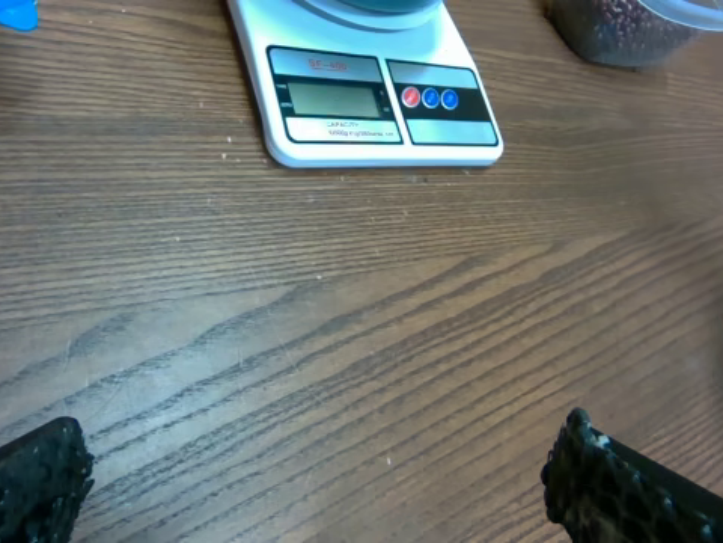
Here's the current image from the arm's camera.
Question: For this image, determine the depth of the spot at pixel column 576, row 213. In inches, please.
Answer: About 13.3 in.

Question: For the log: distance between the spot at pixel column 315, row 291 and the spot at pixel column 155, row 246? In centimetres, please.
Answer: About 7.0 cm.

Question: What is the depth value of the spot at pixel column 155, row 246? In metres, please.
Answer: Its depth is about 0.194 m.

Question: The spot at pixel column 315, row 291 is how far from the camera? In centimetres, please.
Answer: The depth is 21.9 cm.

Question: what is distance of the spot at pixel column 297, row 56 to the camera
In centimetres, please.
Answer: Close to 24.9 cm.

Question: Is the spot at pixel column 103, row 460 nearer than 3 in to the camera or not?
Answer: No.

